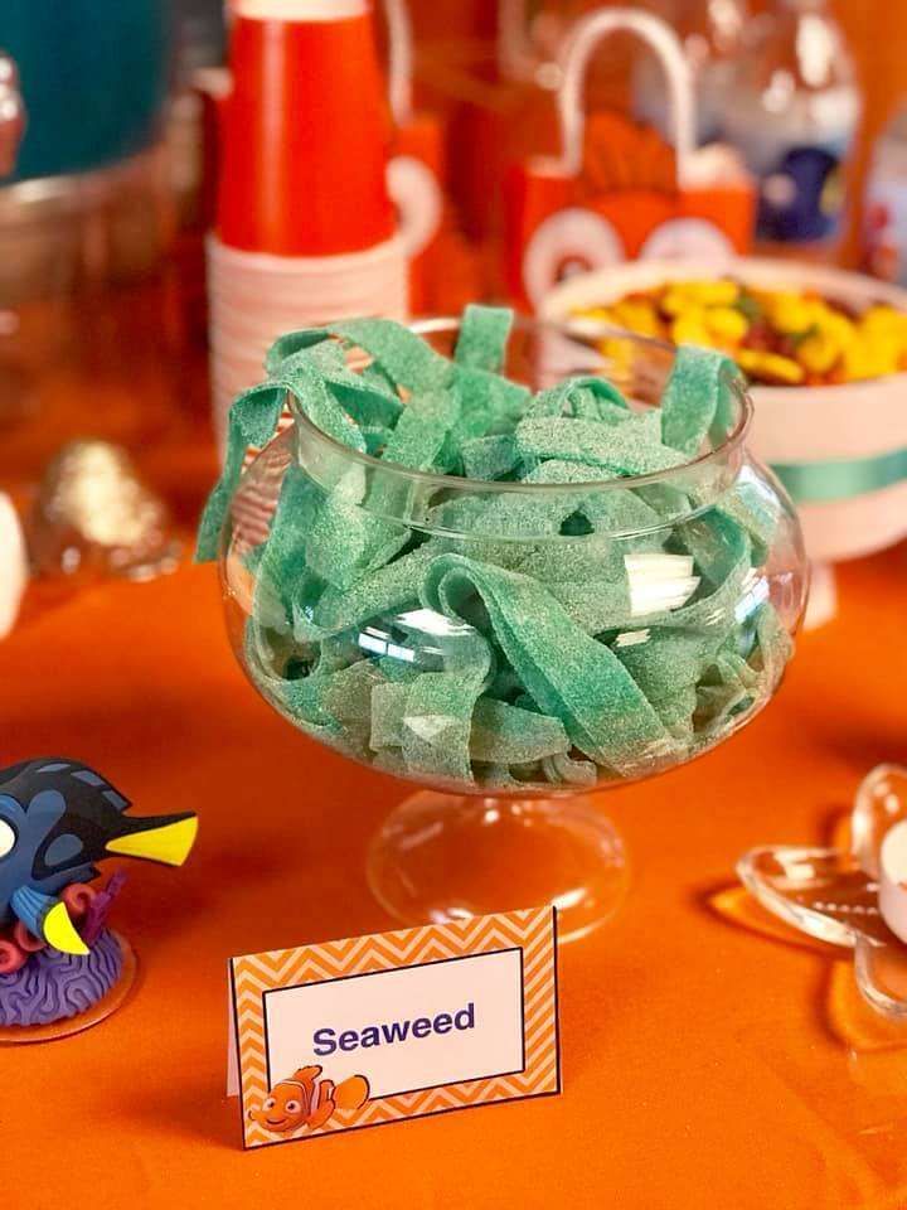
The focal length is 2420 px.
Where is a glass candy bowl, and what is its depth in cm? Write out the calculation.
Position in the image: (503, 590)
Edge pixels: (382, 323), (624, 893)
Apparent size = sqrt((624 - 382)**2 + (893 - 323)**2) = 619 px
Actual size ~ 17.5 cm
Depth = focal length * actual size / apparent size = 2420 * 17.5 / 619 = 68.4 cm
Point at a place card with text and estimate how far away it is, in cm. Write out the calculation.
Position in the image: (394, 1026)
Edge pixels: (231, 1064), (556, 988)
Apparent size = sqrt((556 - 231)**2 + (1064 - 988)**2) = 334 px
Actual size ~ 9.2 cm
Depth = focal length * actual size / apparent size = 2420 * 9.2 / 334 = 66.7 cm
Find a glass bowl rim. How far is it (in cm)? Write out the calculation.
Position in the image: (536, 489)
Edge pixels: (301, 425), (747, 429)
Apparent size = sqrt((747 - 301)**2 + (429 - 425)**2) = 446 px
Actual size ~ 12.5 cm
Depth = focal length * actual size / apparent size = 2420 * 12.5 / 446 = 67.8 cm
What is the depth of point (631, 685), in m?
0.654
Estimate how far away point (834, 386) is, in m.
0.870
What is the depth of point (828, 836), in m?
0.809
